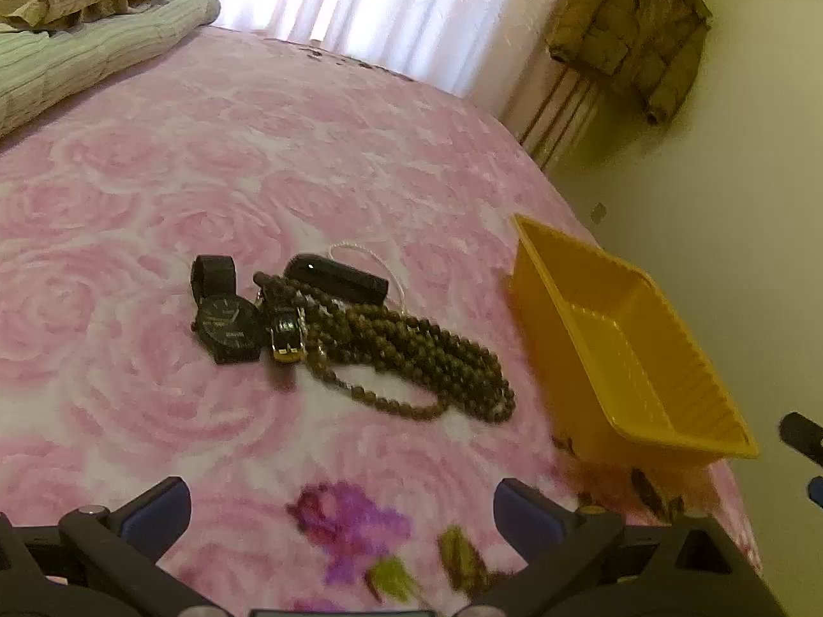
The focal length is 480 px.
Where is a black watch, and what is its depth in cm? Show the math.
Location: (229, 323)
Opposite edges: (198, 310), (256, 308)
Span in the image = sqrt((256 - 198)**2 + (310 - 308)**2) = 58 px
True span ~ 3.6 cm
Distance from the camera = focal length * true span / span in the image = 480 * 3.6 / 58 = 29.8 cm
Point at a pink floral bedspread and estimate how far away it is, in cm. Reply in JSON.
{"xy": [30, 372], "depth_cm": 21.1}
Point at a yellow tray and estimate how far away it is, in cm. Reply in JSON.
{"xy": [630, 386], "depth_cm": 40.5}
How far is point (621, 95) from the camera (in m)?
1.463
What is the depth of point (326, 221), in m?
0.427
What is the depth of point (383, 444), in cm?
26.5
